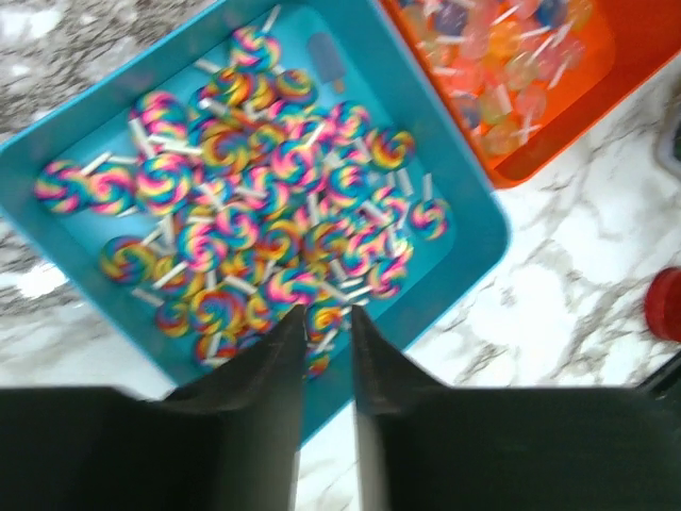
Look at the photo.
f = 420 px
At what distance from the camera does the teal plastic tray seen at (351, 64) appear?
~245 mm.
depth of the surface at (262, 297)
~228 mm.
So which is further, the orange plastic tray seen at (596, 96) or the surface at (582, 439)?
The orange plastic tray seen at (596, 96).
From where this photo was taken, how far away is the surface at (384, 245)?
~259 mm.
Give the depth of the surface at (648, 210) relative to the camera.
~335 mm.
